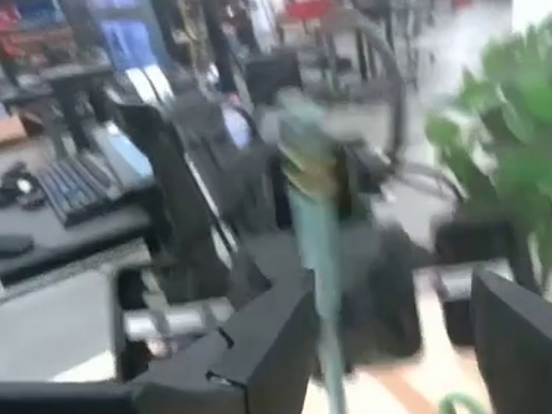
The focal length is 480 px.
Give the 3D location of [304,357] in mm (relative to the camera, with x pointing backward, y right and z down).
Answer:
(-91, 6, 29)

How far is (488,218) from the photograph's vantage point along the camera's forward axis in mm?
212

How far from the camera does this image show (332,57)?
5.34 meters

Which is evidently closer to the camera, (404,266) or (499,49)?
(404,266)

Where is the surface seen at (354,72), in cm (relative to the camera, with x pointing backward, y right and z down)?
(-553.7, 93.3, -158.0)

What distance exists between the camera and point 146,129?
438 mm

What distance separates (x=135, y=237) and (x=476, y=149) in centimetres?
85.3

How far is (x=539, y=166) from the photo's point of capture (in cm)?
28.1

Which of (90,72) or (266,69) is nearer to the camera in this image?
(90,72)

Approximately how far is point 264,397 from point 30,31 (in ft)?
15.14

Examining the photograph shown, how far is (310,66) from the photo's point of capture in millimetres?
5416

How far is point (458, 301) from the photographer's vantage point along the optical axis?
213 mm

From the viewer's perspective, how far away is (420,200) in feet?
10.16

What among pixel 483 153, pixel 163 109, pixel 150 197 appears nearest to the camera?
pixel 483 153

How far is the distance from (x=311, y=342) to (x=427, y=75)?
5499mm

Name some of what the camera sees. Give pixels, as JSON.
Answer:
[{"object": "pencil", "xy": [314, 262]}]

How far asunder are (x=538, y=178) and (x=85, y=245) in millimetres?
937

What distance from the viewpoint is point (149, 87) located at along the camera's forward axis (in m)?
0.47
